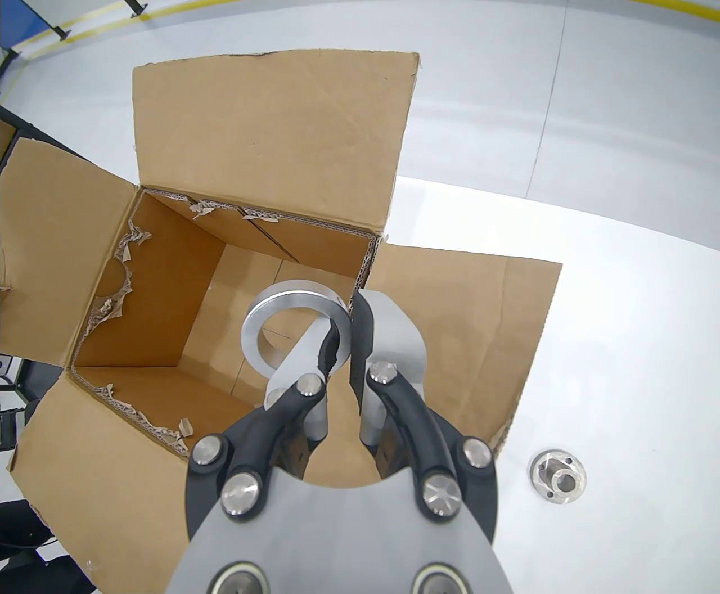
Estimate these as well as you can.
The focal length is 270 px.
Measured across, the flange comes to 60mm.
From the look of it, the flange is 286mm from the camera.
